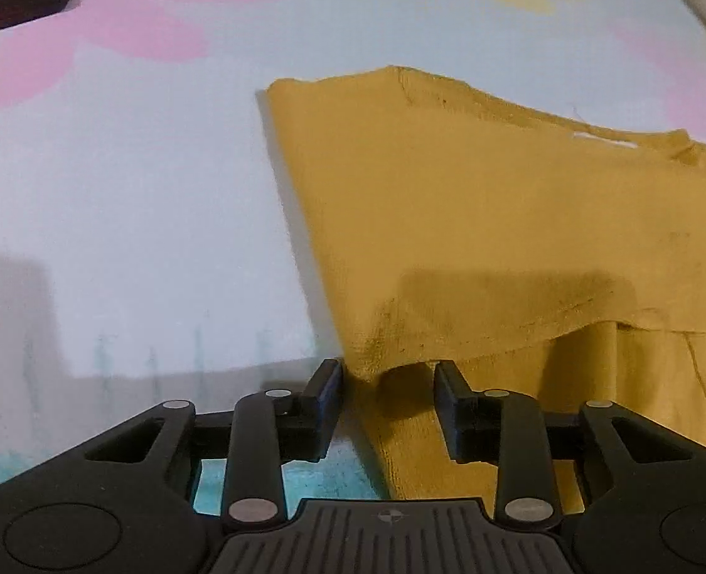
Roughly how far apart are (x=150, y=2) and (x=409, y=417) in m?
0.27

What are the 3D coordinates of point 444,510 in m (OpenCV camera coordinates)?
(0.013, 0.033, 0.063)

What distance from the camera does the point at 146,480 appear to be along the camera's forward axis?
0.07m

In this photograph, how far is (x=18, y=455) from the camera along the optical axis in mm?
122

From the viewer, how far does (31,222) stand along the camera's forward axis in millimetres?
158

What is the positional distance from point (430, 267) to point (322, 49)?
0.15 m

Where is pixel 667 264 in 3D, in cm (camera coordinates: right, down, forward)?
(16.3, -1.1, 20.8)

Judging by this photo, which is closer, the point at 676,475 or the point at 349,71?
the point at 676,475

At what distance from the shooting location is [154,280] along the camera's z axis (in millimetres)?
162

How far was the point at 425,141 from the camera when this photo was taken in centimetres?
21.1

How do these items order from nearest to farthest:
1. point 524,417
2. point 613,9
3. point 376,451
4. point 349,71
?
1. point 524,417
2. point 376,451
3. point 349,71
4. point 613,9

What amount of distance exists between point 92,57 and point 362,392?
8.47 inches

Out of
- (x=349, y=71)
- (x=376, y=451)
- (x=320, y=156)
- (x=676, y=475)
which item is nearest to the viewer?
(x=676, y=475)

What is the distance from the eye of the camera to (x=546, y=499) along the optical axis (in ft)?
0.21

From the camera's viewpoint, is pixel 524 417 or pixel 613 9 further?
pixel 613 9

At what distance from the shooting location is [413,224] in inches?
7.15

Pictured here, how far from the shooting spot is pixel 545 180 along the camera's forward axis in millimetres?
217

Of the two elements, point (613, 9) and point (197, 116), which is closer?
point (197, 116)

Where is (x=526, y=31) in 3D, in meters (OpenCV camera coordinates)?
(0.130, -0.197, 0.309)

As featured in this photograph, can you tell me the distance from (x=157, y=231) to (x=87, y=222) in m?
0.03

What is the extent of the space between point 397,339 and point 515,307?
4.9cm

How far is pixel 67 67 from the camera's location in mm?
195

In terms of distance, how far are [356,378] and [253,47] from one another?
0.18 m
